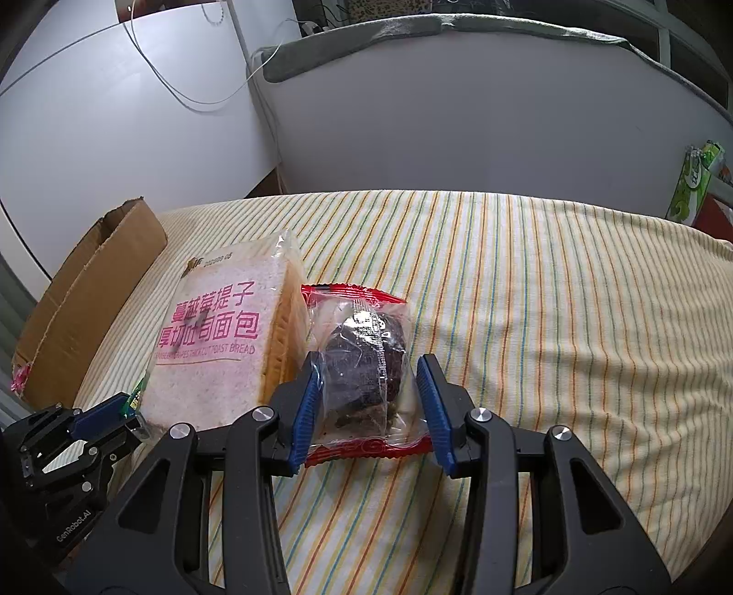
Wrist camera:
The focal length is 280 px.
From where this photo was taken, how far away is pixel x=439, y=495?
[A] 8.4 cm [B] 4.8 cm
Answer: A
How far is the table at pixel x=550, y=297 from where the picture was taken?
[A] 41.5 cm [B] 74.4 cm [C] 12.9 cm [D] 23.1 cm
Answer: C
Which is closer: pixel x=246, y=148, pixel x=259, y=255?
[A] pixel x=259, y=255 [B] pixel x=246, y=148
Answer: A
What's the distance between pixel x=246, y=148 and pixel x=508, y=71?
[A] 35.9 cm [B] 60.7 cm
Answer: B
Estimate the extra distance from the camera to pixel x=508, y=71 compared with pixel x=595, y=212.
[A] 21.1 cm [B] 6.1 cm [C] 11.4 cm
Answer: A
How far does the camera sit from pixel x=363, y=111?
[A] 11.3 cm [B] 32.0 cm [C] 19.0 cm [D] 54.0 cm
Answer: D
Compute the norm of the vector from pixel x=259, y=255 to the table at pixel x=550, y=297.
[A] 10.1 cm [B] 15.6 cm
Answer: B
